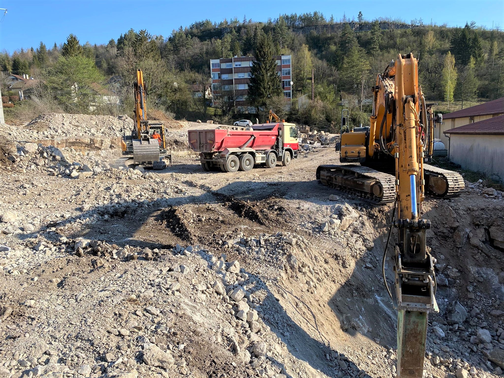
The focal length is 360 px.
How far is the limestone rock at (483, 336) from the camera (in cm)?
709.8
